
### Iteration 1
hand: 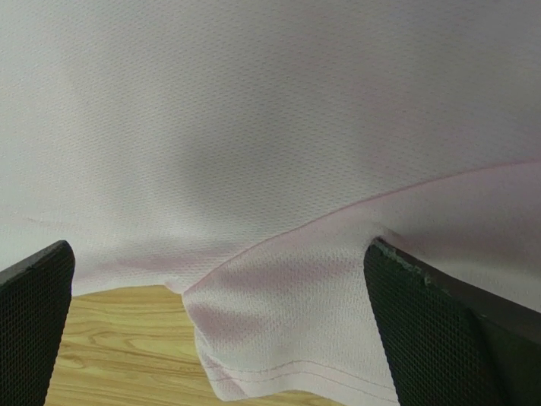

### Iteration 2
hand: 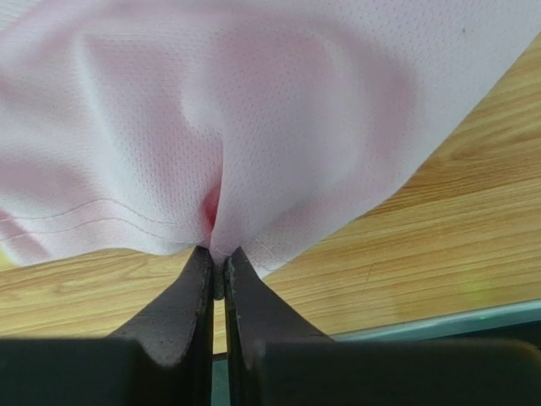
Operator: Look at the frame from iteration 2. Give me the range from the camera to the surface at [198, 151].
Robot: about 5.3 in
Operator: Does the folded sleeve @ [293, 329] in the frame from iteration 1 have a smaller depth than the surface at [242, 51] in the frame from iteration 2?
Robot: no
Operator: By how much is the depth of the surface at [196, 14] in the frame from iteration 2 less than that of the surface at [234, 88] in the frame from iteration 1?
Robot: 1.1 in
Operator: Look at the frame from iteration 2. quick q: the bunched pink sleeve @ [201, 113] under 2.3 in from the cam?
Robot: no
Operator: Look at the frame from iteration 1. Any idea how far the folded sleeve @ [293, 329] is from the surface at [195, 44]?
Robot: about 4.2 in
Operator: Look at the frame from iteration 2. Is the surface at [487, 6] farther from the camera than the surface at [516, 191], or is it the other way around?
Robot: the surface at [516, 191]
